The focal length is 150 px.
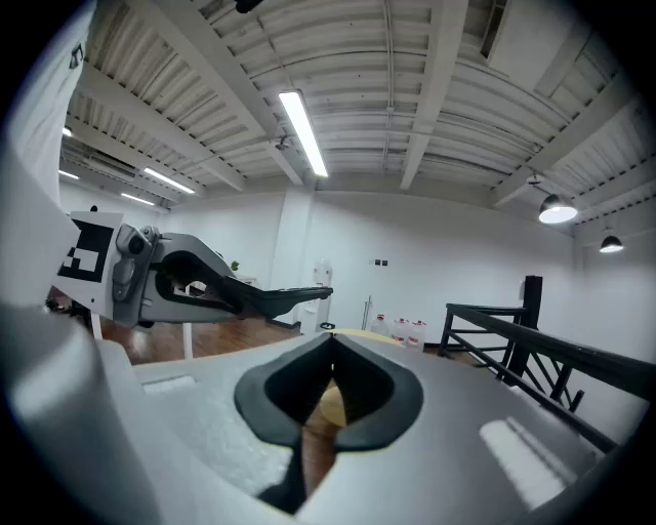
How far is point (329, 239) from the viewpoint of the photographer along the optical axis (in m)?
2.609

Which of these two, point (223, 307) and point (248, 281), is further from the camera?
point (248, 281)

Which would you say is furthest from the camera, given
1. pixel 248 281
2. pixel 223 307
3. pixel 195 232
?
pixel 195 232

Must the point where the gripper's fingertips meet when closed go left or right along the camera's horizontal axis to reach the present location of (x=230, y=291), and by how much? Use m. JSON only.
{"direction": "left", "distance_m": 0.104}

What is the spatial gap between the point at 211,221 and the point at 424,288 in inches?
189.51

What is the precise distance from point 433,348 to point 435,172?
290.3cm

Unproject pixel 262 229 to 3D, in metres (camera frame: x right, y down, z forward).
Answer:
(-1.384, -0.654, 2.881)

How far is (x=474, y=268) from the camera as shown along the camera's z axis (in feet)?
6.739

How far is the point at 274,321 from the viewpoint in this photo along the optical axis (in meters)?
2.500

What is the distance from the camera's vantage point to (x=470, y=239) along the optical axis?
6.853 feet

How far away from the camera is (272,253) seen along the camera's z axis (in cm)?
280.6

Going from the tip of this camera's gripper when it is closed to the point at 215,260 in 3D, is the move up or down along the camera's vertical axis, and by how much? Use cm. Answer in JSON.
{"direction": "up", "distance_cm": 5.4}

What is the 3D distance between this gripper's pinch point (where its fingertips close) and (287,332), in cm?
256.4

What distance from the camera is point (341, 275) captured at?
2538 millimetres

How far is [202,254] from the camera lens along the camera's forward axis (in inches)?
5.40

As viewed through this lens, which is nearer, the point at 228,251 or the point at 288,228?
the point at 288,228

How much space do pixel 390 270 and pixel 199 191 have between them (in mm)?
5074

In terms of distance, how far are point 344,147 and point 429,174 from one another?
148.3cm

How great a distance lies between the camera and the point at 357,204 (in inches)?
100.14

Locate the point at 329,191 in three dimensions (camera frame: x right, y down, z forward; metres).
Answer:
(-0.057, -1.263, 2.613)

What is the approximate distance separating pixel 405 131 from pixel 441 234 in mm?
1722

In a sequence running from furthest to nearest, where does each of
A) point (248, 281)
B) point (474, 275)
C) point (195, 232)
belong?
point (195, 232) → point (248, 281) → point (474, 275)

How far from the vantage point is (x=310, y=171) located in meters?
2.572

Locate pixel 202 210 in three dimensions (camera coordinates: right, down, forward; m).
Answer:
(-3.534, -1.396, 3.359)

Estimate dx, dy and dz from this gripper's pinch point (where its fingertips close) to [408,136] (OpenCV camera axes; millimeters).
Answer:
(971, -1650, 1432)

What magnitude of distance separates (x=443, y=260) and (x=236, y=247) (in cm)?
394.5
